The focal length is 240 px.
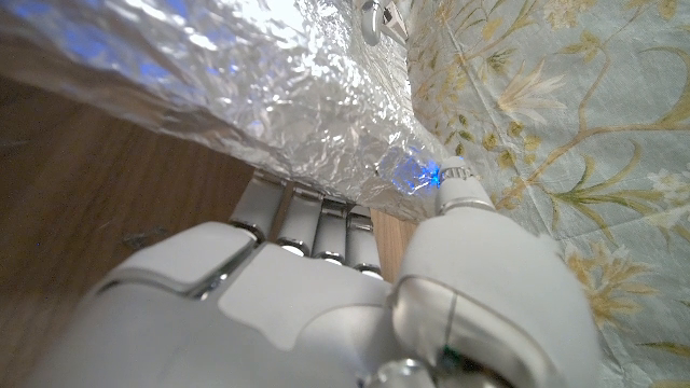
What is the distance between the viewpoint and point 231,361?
0.158 feet

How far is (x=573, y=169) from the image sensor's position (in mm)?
372

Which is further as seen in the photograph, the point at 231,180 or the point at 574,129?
the point at 574,129

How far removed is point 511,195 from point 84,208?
523 mm

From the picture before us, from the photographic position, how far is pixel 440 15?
64.4 cm

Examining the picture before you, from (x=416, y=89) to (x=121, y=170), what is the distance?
0.672 meters

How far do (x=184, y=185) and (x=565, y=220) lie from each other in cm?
48.9

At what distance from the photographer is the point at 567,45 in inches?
15.89

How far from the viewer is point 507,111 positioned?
0.458 m

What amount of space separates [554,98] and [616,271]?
26.1 cm

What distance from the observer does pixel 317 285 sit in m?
0.066

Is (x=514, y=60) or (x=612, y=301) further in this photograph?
(x=514, y=60)

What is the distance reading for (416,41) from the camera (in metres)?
0.712

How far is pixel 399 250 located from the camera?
0.363 metres

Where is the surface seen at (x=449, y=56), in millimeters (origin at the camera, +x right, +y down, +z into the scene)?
(245, -333, 593)

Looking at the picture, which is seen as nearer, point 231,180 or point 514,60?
point 231,180

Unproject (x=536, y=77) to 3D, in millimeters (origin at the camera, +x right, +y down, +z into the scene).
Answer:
(335, -208, 431)

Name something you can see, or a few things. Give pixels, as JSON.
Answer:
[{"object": "foil", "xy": [249, 98]}]
